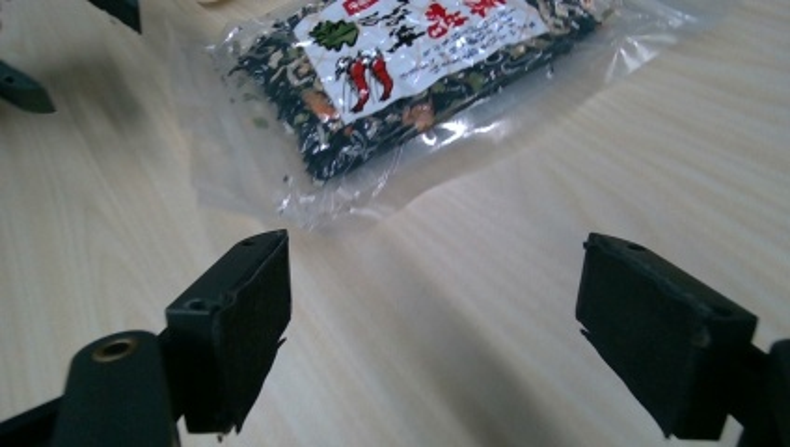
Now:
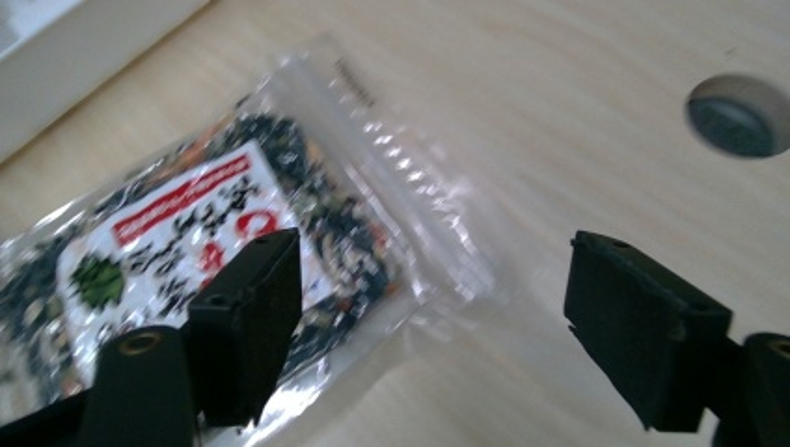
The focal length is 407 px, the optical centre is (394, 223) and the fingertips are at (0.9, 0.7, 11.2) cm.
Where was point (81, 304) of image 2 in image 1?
[319, 47]
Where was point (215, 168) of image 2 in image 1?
out of view
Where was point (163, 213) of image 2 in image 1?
out of view
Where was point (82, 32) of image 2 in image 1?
out of view
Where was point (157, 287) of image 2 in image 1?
[387, 33]
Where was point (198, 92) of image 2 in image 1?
out of view
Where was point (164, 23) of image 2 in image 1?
out of view
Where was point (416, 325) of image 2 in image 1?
[628, 43]
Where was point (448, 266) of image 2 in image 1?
[655, 6]
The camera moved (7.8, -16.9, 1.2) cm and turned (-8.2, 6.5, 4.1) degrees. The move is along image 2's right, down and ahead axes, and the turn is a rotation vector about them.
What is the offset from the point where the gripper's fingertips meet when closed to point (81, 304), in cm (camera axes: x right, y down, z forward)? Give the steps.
In image 1: (319, 47)
Lens distortion: small
With the camera's turn undone = (319, 47) rotated by (8.2, -6.5, -4.1) degrees = (246, -26)
Shift in y = -26 - 304 = -330 px
Pixels from centre = -26 - 223 = -249 px
Depth = (focal length · move down - pixels from centre · move ahead) / shift = (407 · (-16.9) - (-249) · 1.2) / (-330) = (-6878.3 - (-298.8)) / (-330) = -6579.5 / (-330) = 19.9 cm
Right of the camera ≈ -15.5 cm
Down from the camera ≈ 4.0 cm
From the fingertips = (right, down, depth) - fingertips = (-15.5, 4.0, 19.9) - (0.9, 0.7, 11.2) = (-16.4, 3.3, 8.7) cm
Between the fingers? no
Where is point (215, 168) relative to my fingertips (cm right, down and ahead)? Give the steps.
In image 1: out of view, so can't triangulate
Depth ≈ 21.4 cm
Right of the camera = (x - centre x) · depth / focal length = (215 - 394) · 21.4 / 407 = -9.4 cm
Down from the camera = (y - centre y) · depth / focal length = (168 - 223) · 21.4 / 407 = -2.9 cm
From the fingertips = (right, down, depth) - fingertips = (-9.4, -2.9, 21.4) - (0.9, 0.7, 11.2) = (-10.3, -3.6, 10.2) cm
Between the fingers? no
